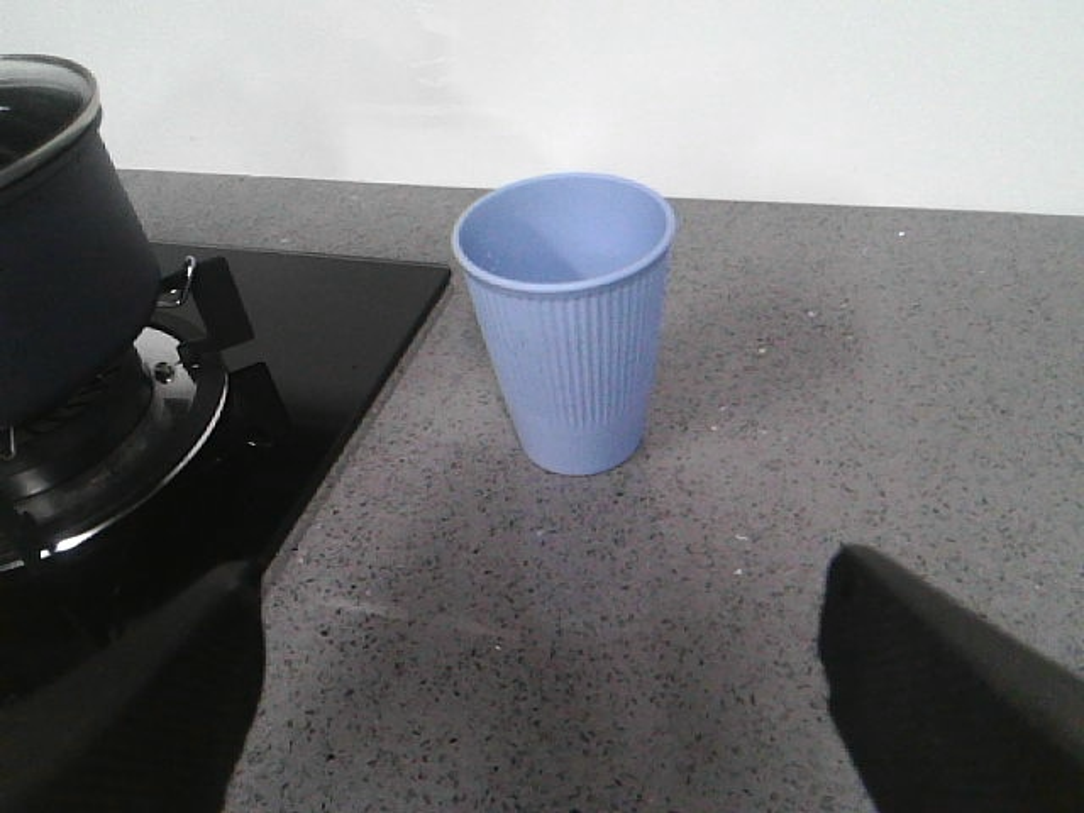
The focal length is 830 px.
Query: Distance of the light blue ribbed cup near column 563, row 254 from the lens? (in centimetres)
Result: 34.7 cm
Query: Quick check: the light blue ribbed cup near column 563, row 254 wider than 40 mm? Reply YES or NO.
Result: YES
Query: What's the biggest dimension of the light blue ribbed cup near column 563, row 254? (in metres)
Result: 0.119 m
